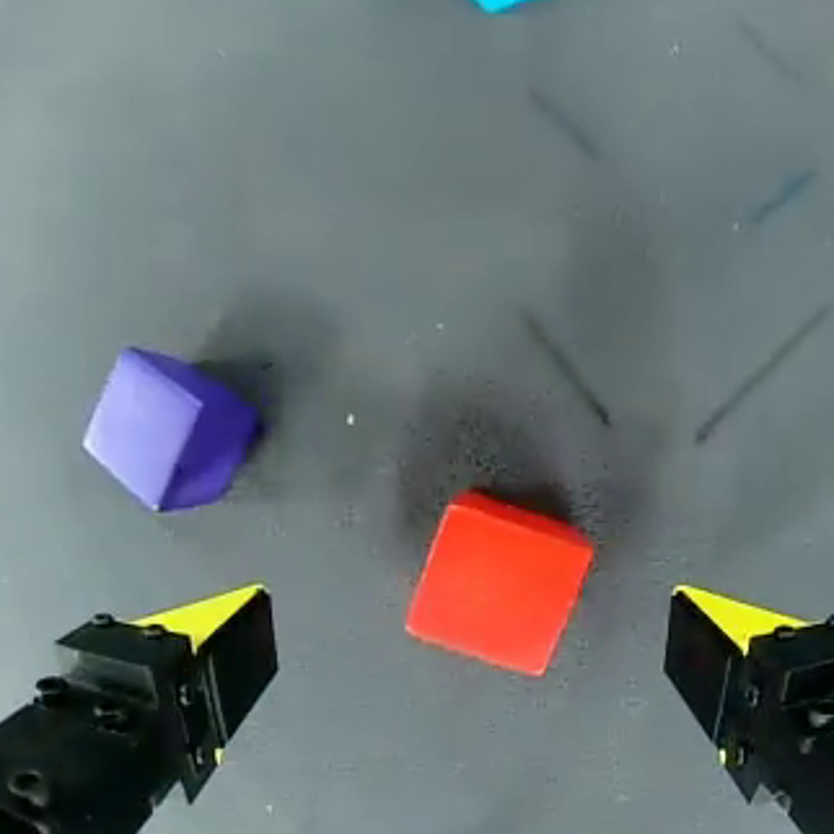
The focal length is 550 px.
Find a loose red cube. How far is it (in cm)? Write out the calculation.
Location: (501, 581)
Opposite edges: (427, 559), (574, 608)
Span in pixels = √((574 - 427)² + (608 - 559)²) = 155 px
Physical span ≈ 3.0 cm
Distance = focal length · physical span / span in pixels = 550 · 3.0 / 155 = 10.6 cm
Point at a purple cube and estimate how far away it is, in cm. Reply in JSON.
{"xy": [167, 426], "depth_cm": 10.8}
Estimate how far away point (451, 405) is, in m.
0.14
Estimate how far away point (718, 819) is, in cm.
12.1
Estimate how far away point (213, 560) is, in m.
0.14
